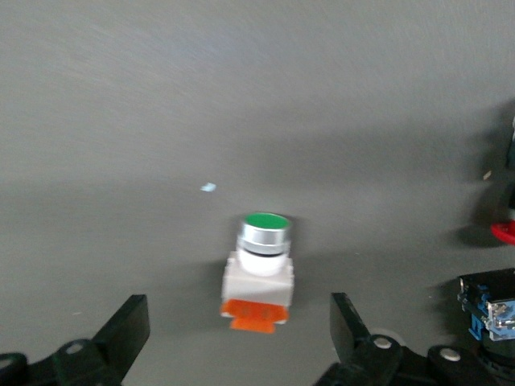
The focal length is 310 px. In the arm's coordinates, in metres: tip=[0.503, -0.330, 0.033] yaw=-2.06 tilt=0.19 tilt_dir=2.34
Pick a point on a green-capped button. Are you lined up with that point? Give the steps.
Green-capped button: at (260, 269)
Going straight down, the gripper lands at: (242, 302)
Error right in the image ≈ 0.010 m
Error up in the image ≈ 0.019 m
Image right, in the arm's axes = (cos(yaw), sin(yaw)) = (cos(-2.06), sin(-2.06)) = (-0.470, -0.883)
Image up, in the arm's axes = (-sin(yaw), cos(yaw)) = (0.883, -0.470)
Move = error right * image right + error up * image up = 0.010 * (-0.470, -0.883) + 0.019 * (0.883, -0.470) = (0.012, -0.018) m
New position = tip + move = (0.503, -0.330) + (0.012, -0.018) = (0.515, -0.348) m
Length of the move = sqrt(0.012^2 + (-0.018)^2) = 0.022 m
Lined up (within 0.02 m)? 0.022 >= 0.02, so no
